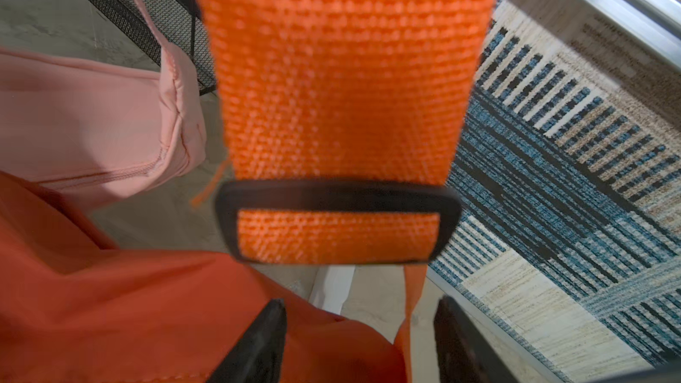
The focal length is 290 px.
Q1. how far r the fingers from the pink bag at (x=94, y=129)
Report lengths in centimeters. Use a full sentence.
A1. Distance from the claw tips to the pink bag is estimated at 24.2 centimeters.

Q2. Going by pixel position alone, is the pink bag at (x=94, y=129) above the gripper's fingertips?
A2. Yes.

